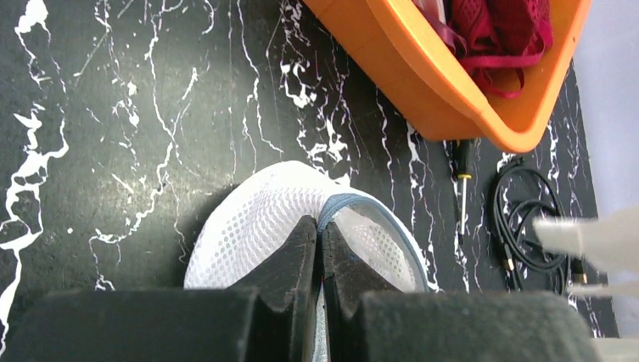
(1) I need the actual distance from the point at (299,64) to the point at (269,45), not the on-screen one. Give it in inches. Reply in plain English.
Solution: The vector from the point at (299,64) to the point at (269,45) has a length of 1.2 in.
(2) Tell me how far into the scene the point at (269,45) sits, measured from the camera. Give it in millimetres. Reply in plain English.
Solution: The z-distance from the camera to the point at (269,45) is 315 mm.
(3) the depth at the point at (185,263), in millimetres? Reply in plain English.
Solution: Along the camera's viewing axis, the point at (185,263) is 254 mm out.
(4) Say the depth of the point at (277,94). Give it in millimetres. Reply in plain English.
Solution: The point at (277,94) lies at roughly 311 mm from the camera.
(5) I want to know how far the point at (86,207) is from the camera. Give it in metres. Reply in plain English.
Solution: Seen from the camera, the point at (86,207) lies at a depth of 0.230 m.
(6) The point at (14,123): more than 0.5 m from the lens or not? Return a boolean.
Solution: false
